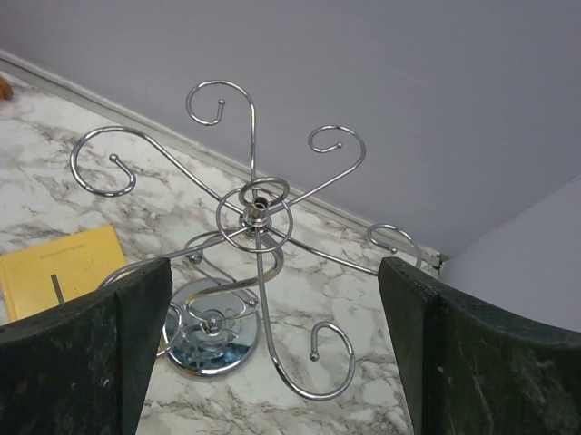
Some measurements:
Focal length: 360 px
Let me know the depth of pixel (549, 27). In cm, please.
38.4
What's the camera depth reading for pixel (313, 417)? In cm, please.
50.4
What's the straight distance from pixel (313, 417) over to pixel (249, 82)? In cm, please.
50.8
Of pixel (132, 392) and pixel (232, 362), which one is farther from the camera?
pixel (232, 362)
If I drew a straight line from pixel (381, 374) to pixel (549, 27), how long would it be? In cm, please.
51.0
how far apart pixel (261, 36) and pixel (132, 392)
In cm, please.
49.1
